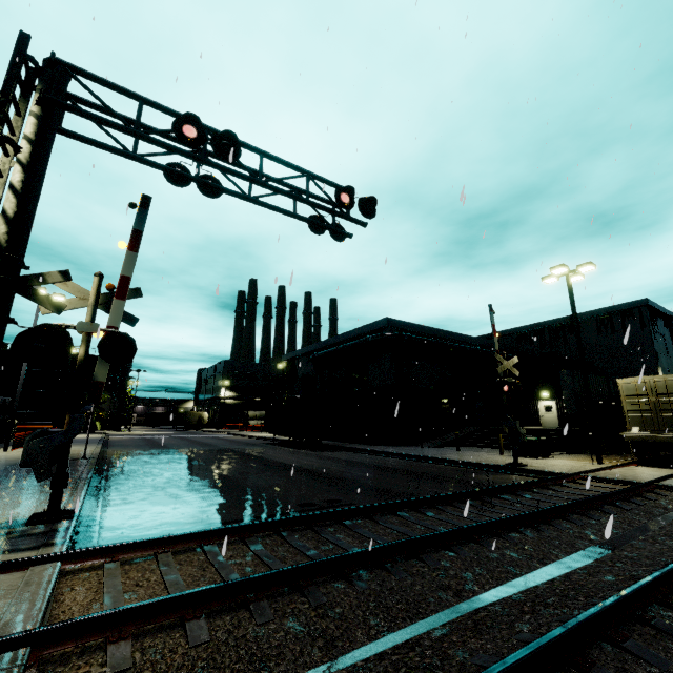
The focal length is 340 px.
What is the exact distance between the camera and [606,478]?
11961mm

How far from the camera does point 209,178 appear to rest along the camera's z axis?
9164mm

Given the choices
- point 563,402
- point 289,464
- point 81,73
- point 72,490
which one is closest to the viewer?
point 81,73

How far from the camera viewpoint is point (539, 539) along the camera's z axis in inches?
244

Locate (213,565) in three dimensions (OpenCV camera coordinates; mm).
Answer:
(-1766, 3298, 4852)

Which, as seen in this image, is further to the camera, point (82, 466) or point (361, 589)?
point (82, 466)

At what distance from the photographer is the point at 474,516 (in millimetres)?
7625

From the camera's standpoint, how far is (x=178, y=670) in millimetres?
2900

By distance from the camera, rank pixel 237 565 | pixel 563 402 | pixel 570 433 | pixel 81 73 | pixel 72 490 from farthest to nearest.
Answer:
pixel 563 402 → pixel 570 433 → pixel 72 490 → pixel 81 73 → pixel 237 565

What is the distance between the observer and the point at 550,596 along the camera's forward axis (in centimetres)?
423

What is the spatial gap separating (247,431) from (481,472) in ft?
160

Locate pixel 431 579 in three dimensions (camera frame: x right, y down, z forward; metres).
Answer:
(1.30, 3.33, 4.60)

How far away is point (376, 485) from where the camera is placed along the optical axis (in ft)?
38.6

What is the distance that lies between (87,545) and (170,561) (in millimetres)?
2057

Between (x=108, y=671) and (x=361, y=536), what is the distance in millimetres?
4251

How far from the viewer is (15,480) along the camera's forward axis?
10688 millimetres

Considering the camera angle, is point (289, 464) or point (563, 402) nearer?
point (289, 464)

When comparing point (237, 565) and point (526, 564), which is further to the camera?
point (526, 564)

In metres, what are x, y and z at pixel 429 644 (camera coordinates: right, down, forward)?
(0.92, 3.04, 3.32)

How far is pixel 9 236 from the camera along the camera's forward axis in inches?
229

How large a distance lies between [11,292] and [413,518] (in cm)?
880

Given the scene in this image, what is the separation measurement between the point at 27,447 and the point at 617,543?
1125cm

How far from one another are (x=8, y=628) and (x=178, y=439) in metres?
39.4
